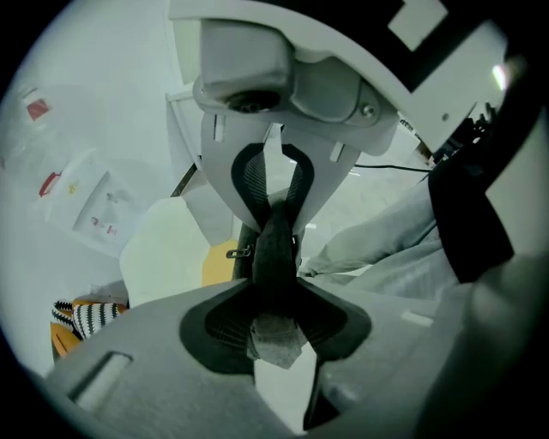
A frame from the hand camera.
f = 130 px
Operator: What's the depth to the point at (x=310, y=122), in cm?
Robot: The point at (x=310, y=122) sits about 6 centimetres away.
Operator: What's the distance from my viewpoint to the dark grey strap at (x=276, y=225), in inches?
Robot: Maybe 4 inches.
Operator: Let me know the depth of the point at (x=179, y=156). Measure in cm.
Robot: Estimated at 98 centimetres.
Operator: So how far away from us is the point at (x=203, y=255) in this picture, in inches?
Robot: 26 inches.
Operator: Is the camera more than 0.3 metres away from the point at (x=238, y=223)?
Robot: Yes.
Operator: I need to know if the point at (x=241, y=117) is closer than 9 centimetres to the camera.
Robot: Yes.
